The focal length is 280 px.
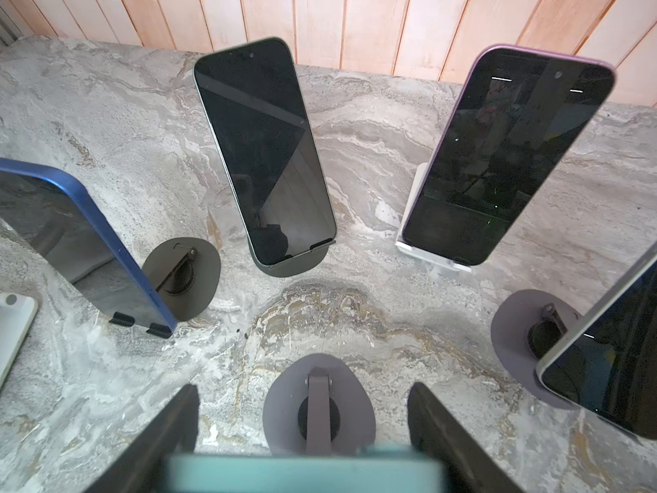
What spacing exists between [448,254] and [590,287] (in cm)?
13.1

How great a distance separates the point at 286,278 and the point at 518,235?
233mm

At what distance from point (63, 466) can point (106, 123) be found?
36.9 centimetres

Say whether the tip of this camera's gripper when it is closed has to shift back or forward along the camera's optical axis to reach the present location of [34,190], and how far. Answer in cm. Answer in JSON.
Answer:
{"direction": "forward", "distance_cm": 1.8}

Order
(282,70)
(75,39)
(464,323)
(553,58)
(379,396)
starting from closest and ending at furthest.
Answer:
(553,58)
(282,70)
(379,396)
(464,323)
(75,39)

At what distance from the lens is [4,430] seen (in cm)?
20.0

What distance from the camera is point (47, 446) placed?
198 millimetres

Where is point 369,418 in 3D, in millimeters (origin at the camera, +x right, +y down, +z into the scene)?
(30, 124, 219)

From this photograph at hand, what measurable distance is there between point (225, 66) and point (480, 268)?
10.59 inches

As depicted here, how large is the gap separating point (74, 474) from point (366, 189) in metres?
0.344

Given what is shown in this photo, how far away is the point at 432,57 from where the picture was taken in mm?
385

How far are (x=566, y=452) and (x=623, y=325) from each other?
11.0 centimetres

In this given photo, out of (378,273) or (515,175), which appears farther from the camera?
(378,273)

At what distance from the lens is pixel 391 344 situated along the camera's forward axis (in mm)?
243

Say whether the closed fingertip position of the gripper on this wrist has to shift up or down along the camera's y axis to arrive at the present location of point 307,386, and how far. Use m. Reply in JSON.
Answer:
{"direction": "down", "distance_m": 0.058}

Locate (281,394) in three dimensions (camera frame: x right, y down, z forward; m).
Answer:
(-0.040, 0.112, 0.223)

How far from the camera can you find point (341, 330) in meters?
0.246

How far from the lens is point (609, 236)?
0.295 metres

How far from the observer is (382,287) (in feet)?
0.866

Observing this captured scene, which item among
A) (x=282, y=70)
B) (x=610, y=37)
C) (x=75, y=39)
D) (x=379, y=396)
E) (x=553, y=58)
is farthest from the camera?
(x=75, y=39)

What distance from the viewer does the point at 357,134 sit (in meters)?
0.346

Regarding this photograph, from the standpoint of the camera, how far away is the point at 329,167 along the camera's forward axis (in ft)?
1.062

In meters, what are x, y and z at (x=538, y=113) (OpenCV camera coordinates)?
(0.125, -0.075, 0.178)

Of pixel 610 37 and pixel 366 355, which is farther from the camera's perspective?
pixel 610 37

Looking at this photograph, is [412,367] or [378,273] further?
[378,273]

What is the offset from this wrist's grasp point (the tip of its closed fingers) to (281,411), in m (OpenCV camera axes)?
(-0.028, 0.073, 0.123)

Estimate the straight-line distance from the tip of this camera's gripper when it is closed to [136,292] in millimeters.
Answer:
141
